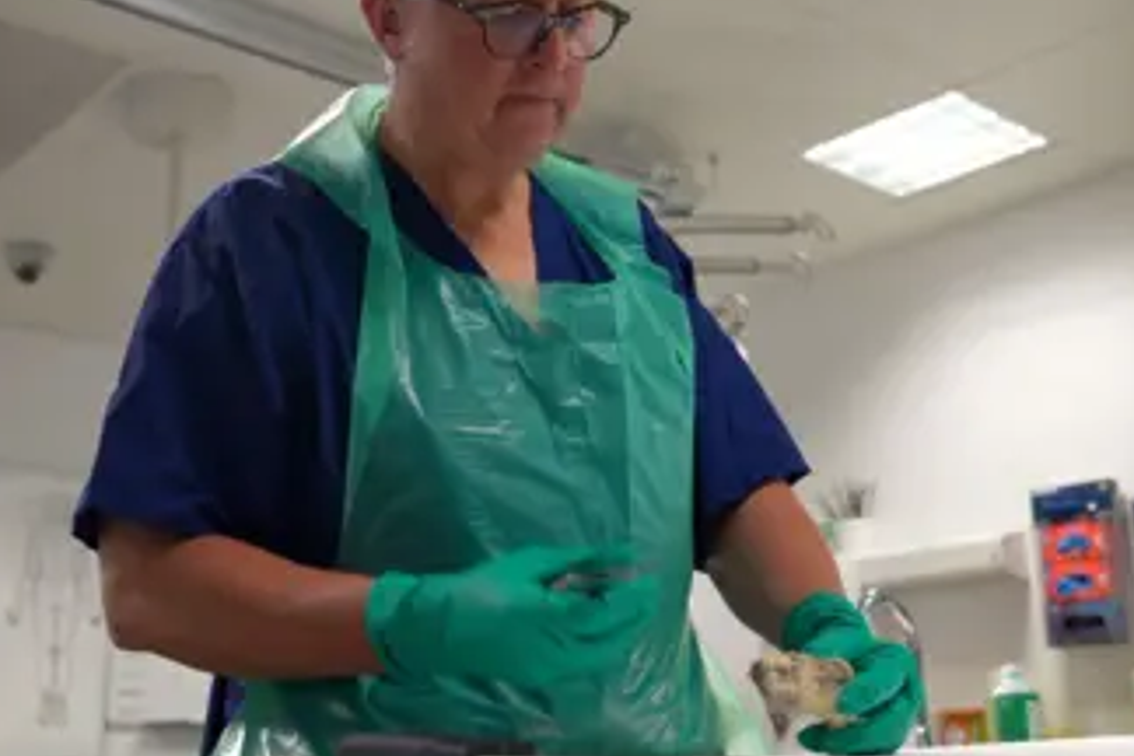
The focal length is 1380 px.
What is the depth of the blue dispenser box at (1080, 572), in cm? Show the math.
Edge pixels: (1074, 482), (1094, 644)
Real size ~ 35.8 cm
Size in pixels = sqrt((1094 - 1074)**2 + (644 - 482)**2) = 163 px
Distance from the camera = focal length * real size / size in pixels = 1380 * 35.8 / 163 = 303.1 cm
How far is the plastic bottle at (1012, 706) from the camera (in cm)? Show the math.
Edge pixels: (1014, 663), (1014, 741)
Real size ~ 16.5 cm
Size in pixels = 741 - 663 = 78 px
Distance from the camera = focal length * real size / size in pixels = 1380 * 16.5 / 78 = 291.9 cm
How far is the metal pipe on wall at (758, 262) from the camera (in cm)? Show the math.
Edge pixels: (694, 266), (809, 263)
Real size ~ 23.6 cm
Size in pixels = sqrt((809 - 694)**2 + (266 - 263)**2) = 115 px
Distance from the camera = focal length * real size / size in pixels = 1380 * 23.6 / 115 = 283.2 cm
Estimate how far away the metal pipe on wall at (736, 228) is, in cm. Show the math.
Edge pixels: (661, 221), (831, 226)
Real size ~ 33.9 cm
Size in pixels = sqrt((831 - 661)**2 + (226 - 221)**2) = 170 px
Distance from the camera = focal length * real size / size in pixels = 1380 * 33.9 / 170 = 275.2 cm
